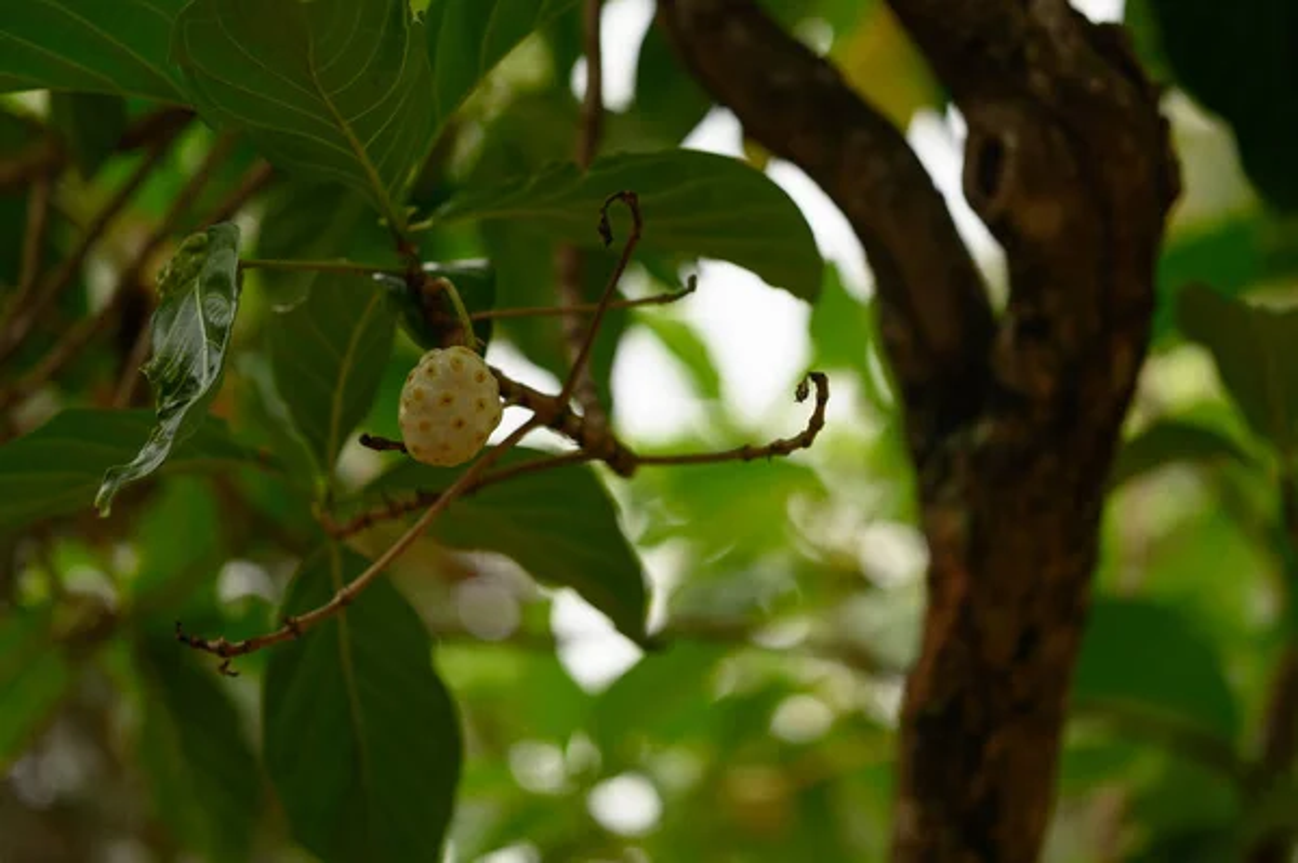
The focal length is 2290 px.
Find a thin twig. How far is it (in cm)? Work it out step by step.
Pixel: (366, 576)
Endpoints: (223, 667), (535, 429)
Apparent size = √((535 − 223)² + (667 − 429)²) = 392 px
Real size ≈ 17.1 cm
Depth = focal length × real size ÷ apparent size = 2290 × 17.1 ÷ 392 = 99.9 cm
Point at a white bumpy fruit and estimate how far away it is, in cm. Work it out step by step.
Pixel: (448, 407)
Endpoints: (433, 463), (464, 349)
Apparent size = √((464 − 433)² + (463 − 349)²) = 118 px
Real size ≈ 4.9 cm
Depth = focal length × real size ÷ apparent size = 2290 × 4.9 ÷ 118 = 95.1 cm
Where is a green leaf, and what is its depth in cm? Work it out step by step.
Pixel: (667, 210)
Endpoints: (442, 206), (810, 232)
Apparent size = √((810 − 442)² + (232 − 206)²) = 369 px
Real size ≈ 18.7 cm
Depth = focal length × real size ÷ apparent size = 2290 × 18.7 ÷ 369 = 116.1 cm
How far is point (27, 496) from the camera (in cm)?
118.4
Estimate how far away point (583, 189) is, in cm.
112.3
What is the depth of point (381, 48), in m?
1.01
